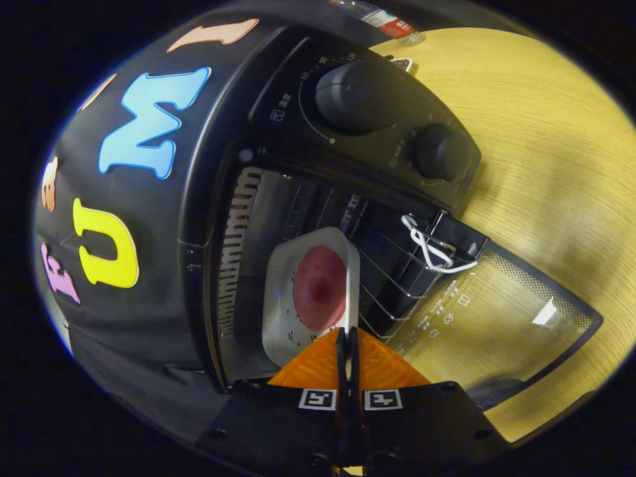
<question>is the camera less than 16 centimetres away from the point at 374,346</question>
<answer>yes</answer>
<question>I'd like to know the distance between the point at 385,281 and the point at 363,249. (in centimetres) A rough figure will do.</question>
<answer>4 centimetres</answer>
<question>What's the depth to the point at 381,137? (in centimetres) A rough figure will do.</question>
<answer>8 centimetres</answer>
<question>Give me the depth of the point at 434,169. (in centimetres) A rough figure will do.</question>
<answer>9 centimetres</answer>
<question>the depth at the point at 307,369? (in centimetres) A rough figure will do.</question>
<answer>9 centimetres</answer>
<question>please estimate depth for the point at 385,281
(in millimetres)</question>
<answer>164 millimetres</answer>
